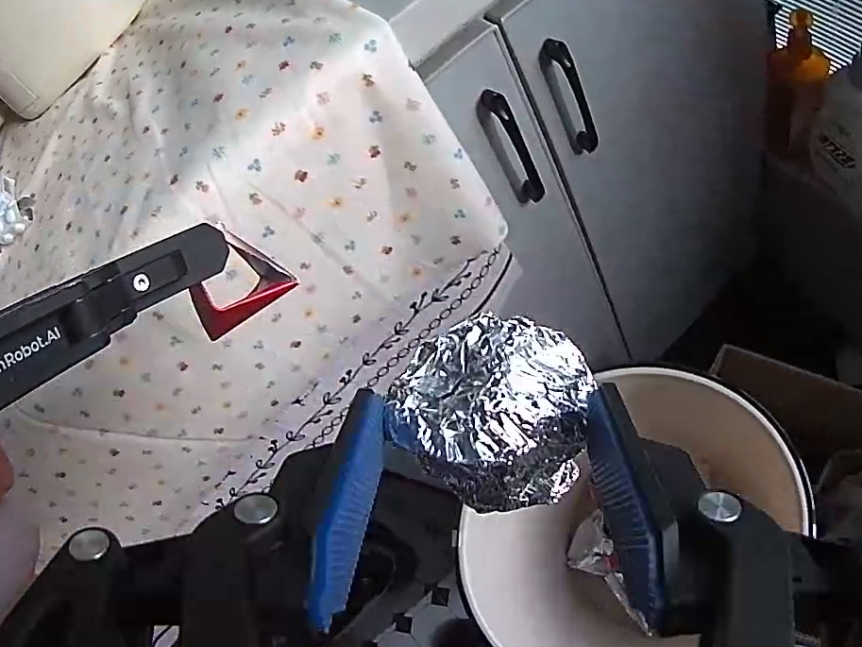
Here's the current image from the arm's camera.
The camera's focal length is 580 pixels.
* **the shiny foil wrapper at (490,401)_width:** 46 mm
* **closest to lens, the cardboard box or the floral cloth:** the floral cloth
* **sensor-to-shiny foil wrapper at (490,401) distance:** 118 mm
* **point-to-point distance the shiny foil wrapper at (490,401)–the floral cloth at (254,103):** 246 mm
